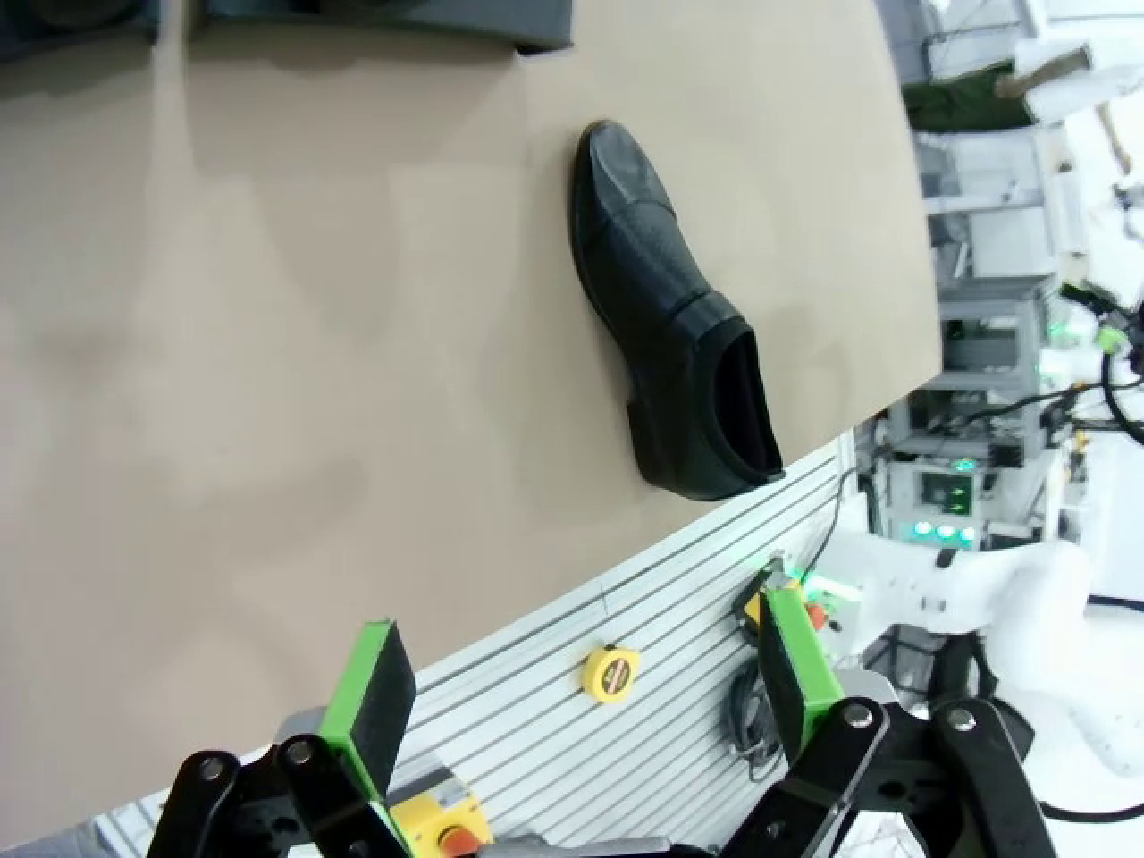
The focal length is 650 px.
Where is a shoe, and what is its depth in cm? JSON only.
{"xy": [680, 342], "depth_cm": 40.0}
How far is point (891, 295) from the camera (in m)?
0.745
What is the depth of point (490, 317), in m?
0.396
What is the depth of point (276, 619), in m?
0.322
